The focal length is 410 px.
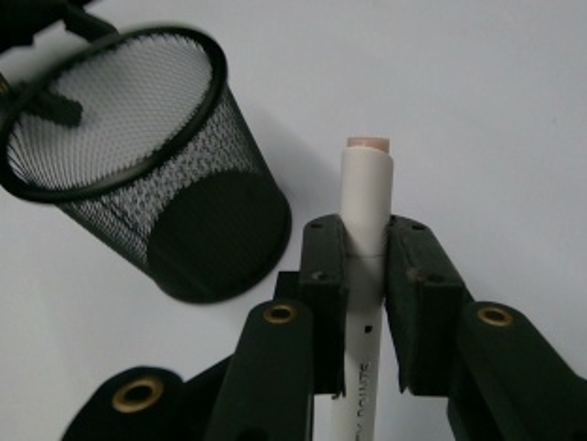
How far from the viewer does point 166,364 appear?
0.648ft

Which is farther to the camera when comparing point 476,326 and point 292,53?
point 292,53

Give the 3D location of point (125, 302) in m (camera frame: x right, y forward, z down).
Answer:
(-0.088, 0.222, 0.043)

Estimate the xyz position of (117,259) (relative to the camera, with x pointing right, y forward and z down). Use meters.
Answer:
(-0.099, 0.239, 0.022)

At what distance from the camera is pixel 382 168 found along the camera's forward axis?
0.302 feet

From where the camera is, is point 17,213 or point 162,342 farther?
point 17,213

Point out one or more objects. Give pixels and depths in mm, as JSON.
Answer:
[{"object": "pen", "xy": [367, 185], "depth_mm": 93}, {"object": "cup", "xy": [142, 163], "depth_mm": 131}]

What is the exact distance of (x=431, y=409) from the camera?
156 millimetres

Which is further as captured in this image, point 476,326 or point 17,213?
point 17,213

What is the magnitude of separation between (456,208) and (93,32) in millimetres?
334

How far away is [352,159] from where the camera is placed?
9.2 centimetres

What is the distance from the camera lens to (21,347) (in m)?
0.225

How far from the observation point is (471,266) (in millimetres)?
182

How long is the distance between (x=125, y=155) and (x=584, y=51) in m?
0.265

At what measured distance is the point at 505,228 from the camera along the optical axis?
0.187m

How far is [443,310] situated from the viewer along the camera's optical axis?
7.0cm

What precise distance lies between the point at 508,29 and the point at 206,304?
255 mm

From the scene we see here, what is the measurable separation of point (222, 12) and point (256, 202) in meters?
0.248
